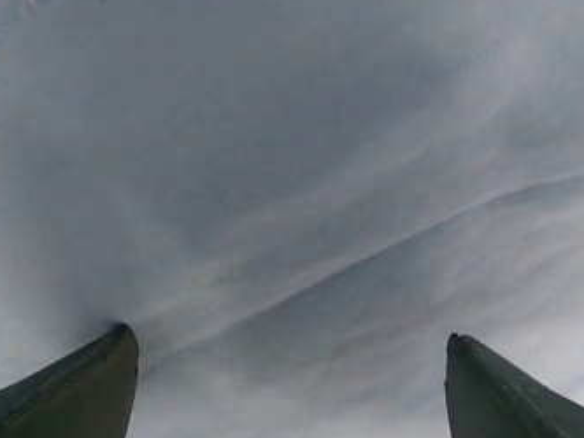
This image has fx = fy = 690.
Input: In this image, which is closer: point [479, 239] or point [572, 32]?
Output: Point [572, 32]
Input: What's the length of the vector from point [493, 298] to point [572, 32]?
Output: About 6.2 cm
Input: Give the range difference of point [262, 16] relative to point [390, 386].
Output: About -5.3 cm
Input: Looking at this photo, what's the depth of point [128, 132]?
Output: About 12.3 cm
